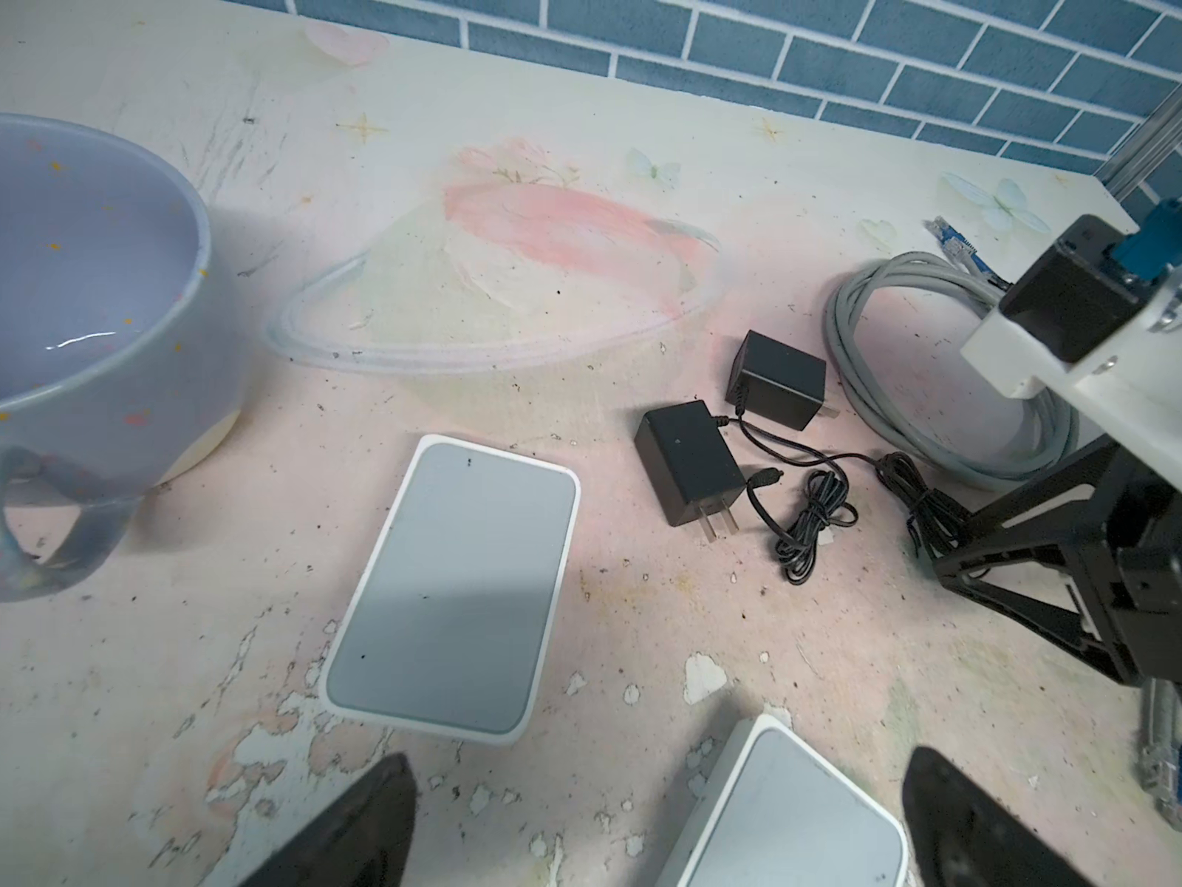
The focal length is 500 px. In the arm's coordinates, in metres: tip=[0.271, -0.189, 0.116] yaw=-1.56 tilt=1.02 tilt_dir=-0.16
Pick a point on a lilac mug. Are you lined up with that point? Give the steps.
Lilac mug: pixel (119, 307)
Spot straight below the gripper: (571, 786)
Offset right in the picture: about -0.201 m
Offset up in the picture: about 0.162 m
Picture right, in the arm's axes = (cos(yaw), sin(yaw)) = (cos(-1.56), sin(-1.56)) = (0.011, -1.000)
Picture up, in the arm's axes = (-sin(yaw), cos(yaw)) = (1.000, 0.011)
Move = offset right * picture right + offset up * picture up = -0.201 * (0.011, -1.000) + 0.162 * (1.000, 0.011) = (0.160, 0.203) m
New position = tip + move = (0.271, -0.189) + (0.160, 0.203) = (0.431, 0.014) m
Distance to move = sqrt(0.160^2 + 0.203^2) = 0.258 m
Lined up (within 0.02 m)? 0.258 >= 0.02, so no
